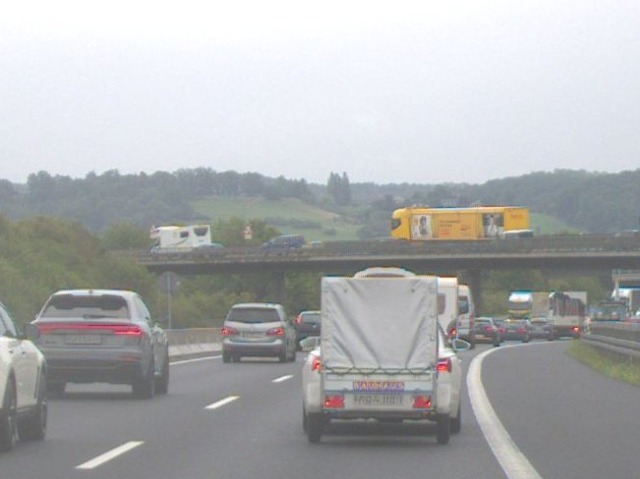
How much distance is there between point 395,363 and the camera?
3521 cm

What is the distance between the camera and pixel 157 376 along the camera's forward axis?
52533 millimetres

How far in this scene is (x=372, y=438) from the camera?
35.3m

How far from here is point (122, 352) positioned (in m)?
51.6

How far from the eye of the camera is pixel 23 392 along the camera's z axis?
107ft
